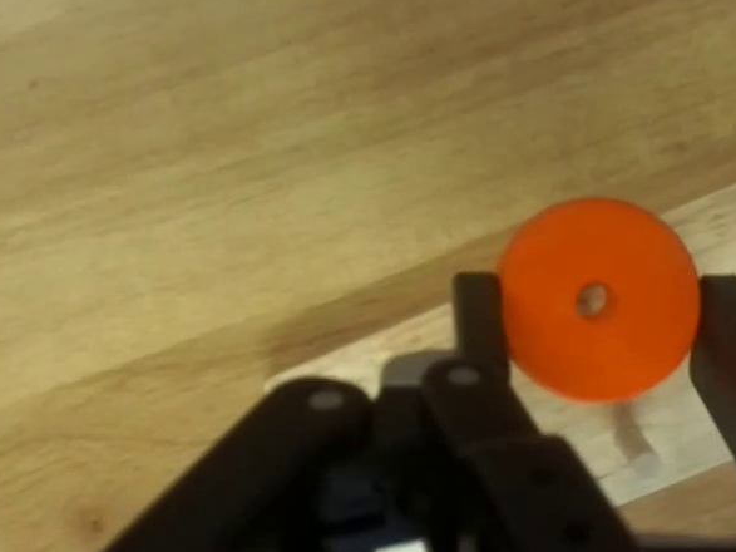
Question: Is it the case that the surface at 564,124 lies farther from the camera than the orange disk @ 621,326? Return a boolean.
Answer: true

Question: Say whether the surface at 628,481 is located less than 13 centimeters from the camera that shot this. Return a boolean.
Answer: false

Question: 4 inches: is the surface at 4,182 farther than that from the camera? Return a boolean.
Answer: true

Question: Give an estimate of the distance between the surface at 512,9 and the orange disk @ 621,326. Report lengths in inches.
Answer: 3 inches

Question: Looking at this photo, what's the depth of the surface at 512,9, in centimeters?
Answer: 20 centimeters

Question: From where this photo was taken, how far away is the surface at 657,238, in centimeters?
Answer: 16 centimeters

